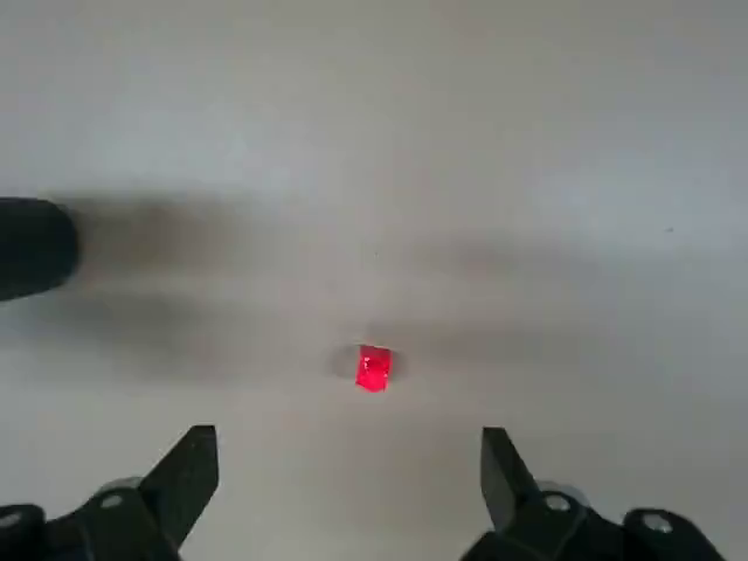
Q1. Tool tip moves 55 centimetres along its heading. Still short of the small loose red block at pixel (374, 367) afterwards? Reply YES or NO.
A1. NO

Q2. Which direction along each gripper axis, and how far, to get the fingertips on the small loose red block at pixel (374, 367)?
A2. 0.2 centimetres to the right, then 5.8 centimetres down, then 26.3 centimetres forward

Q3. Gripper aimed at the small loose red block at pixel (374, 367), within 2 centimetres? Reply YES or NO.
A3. NO

